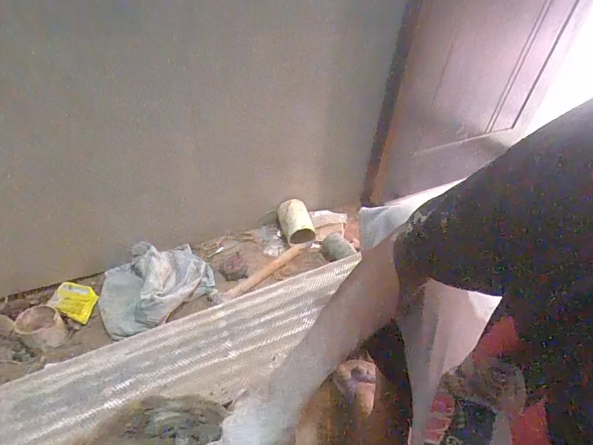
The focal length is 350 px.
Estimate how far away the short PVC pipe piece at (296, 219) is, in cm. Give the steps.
Edge pixels: (288, 199), (304, 243)
Actual span: about 14.5 cm
Span in pixels = sqrt((304 - 288)^2 + (243 - 199)^2) = 47 px
Depth = focal length * actual span / span in pixels = 350 * 14.5 / 47 = 108.0 cm
